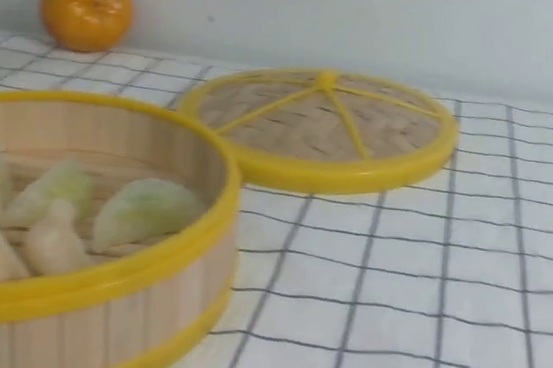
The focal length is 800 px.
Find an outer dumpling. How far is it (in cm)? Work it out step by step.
Pixel: (155, 206)
Edges: (94, 223), (196, 194)
Size in pixels = sqrt((196 - 94)^2 + (223 - 194)^2) = 106 px
Actual size ≈ 5.4 cm
Distance = focal length * actual size / size in pixels = 800 * 5.4 / 106 = 40.8 cm
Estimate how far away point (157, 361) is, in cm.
36.8
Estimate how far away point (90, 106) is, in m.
0.484
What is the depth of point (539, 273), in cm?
48.5
